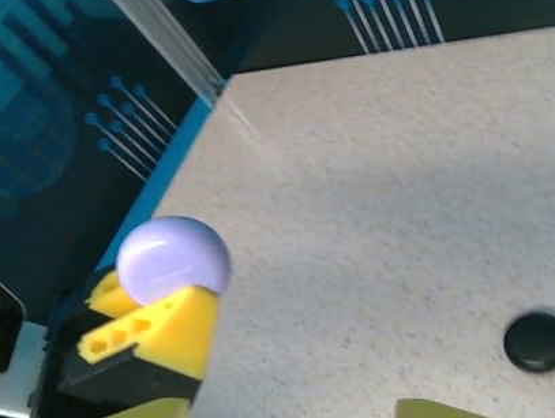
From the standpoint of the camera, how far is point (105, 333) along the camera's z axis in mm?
235

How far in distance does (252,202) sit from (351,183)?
0.142 m

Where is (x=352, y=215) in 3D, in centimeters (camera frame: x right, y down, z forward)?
(8.4, 0.7, 59.8)

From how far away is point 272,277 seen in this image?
60.7cm

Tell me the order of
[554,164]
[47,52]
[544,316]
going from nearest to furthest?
[544,316], [554,164], [47,52]

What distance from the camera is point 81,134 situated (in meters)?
0.800

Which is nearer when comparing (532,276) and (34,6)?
(532,276)

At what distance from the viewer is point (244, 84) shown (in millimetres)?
889

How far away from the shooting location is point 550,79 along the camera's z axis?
0.561m

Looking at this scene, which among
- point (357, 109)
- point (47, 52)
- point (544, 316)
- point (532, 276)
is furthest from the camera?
point (47, 52)

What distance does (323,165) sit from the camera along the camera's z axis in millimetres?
671

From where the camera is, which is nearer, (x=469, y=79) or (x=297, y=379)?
(x=297, y=379)

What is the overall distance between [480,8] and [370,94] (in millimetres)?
163

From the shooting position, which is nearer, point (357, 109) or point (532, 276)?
point (532, 276)

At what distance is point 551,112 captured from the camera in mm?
535

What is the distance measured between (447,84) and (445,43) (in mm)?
78

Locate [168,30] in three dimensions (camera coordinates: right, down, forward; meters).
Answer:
(-0.178, -0.290, 0.880)

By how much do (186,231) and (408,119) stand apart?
1.548ft

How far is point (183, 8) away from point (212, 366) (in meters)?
0.558

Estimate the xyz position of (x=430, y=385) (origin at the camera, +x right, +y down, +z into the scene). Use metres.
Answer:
(0.128, 0.149, 0.442)

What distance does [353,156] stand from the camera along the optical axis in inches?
25.69

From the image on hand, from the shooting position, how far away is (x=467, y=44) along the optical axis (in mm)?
659

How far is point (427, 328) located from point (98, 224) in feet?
1.804
